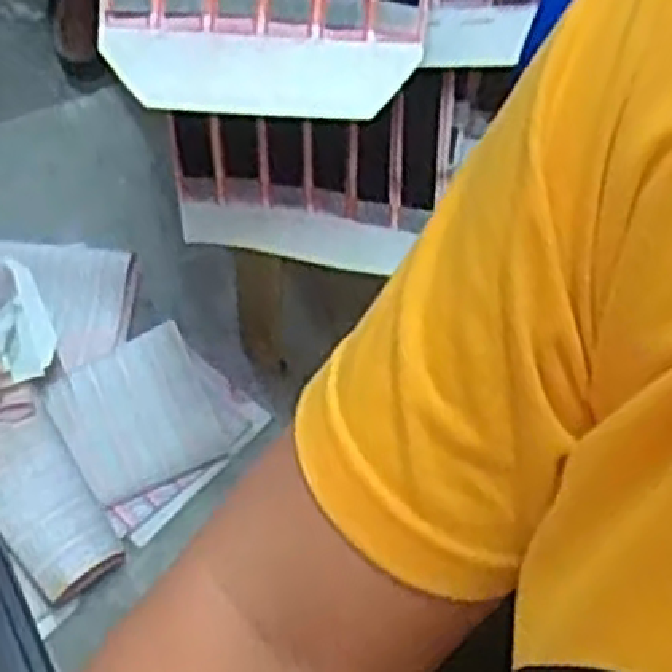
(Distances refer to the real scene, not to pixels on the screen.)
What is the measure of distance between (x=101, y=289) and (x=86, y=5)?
590mm

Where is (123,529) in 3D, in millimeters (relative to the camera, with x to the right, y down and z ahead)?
(-226, 205, 1231)

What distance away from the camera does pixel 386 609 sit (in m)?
0.362

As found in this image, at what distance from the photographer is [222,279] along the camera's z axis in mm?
1382

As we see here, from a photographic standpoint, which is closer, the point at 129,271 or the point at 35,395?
the point at 35,395

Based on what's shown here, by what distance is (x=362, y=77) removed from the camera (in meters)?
0.730

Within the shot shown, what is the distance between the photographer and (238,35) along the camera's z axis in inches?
29.06

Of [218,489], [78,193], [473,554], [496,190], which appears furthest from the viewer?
[78,193]

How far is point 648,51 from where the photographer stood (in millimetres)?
263

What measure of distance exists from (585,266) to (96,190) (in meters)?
1.296

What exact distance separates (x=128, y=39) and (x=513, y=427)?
0.512 m

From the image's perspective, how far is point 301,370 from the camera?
137.0cm

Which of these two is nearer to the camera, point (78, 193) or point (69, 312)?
point (69, 312)

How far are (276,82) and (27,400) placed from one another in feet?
1.932

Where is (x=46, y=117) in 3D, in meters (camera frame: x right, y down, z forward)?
(-0.397, -0.301, 1.559)

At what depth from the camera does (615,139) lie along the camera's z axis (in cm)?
26.6

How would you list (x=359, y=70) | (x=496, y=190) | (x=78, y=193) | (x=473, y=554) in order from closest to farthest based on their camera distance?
(x=496, y=190)
(x=473, y=554)
(x=359, y=70)
(x=78, y=193)

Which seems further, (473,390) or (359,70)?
(359,70)

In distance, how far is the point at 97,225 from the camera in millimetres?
1490

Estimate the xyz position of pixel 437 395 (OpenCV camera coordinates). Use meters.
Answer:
(0.027, 0.016, 0.315)

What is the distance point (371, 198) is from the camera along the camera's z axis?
0.846 meters

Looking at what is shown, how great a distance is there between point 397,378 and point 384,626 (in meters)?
0.087

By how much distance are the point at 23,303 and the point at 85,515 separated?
271 millimetres
